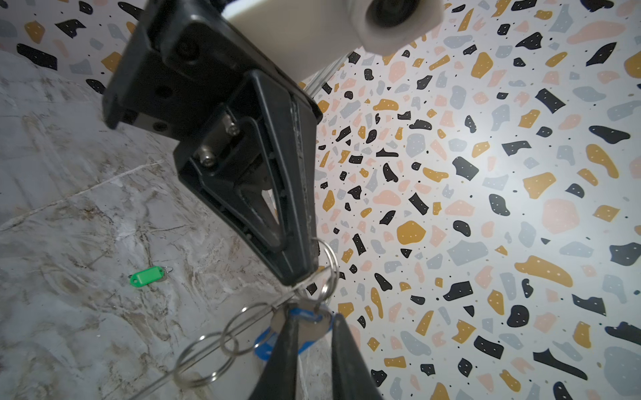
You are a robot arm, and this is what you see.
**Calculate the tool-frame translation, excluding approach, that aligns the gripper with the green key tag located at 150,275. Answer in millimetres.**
265 mm to the left, 184 mm down

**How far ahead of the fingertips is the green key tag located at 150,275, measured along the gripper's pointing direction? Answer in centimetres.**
About 21.5 cm

